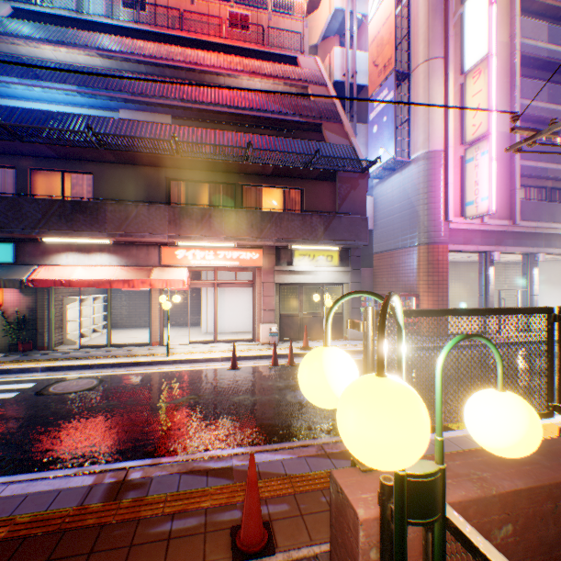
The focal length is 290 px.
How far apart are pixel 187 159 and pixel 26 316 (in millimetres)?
8571

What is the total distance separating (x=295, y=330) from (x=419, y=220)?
27.5 feet

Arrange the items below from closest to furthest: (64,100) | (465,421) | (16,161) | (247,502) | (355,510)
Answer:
(465,421) → (355,510) → (247,502) → (16,161) → (64,100)

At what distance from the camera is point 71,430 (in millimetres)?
5453

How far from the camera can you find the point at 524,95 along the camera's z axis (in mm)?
15340

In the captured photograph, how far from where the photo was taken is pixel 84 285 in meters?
10.4

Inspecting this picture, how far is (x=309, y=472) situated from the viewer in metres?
3.86

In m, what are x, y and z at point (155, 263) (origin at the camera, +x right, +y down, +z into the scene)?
(-4.94, -0.68, 11.65)

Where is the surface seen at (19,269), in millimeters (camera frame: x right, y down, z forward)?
(-9277, -386, 10476)

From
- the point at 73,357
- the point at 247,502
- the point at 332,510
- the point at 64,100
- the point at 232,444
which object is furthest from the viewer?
the point at 64,100

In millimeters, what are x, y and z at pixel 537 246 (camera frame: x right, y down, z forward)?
(13685, -1800, 15654)

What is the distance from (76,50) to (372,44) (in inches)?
616

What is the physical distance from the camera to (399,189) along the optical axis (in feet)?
53.4

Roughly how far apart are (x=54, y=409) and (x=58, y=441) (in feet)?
5.44

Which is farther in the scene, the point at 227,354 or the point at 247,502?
the point at 227,354

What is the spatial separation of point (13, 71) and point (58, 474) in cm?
1548

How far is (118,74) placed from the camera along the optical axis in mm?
13269

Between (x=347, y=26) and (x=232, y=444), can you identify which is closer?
(x=232, y=444)

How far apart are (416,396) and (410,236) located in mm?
16004

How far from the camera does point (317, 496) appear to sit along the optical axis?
11.3 feet

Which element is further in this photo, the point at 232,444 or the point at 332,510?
the point at 232,444

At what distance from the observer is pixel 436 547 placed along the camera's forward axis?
47.9 inches

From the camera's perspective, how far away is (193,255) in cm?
1189
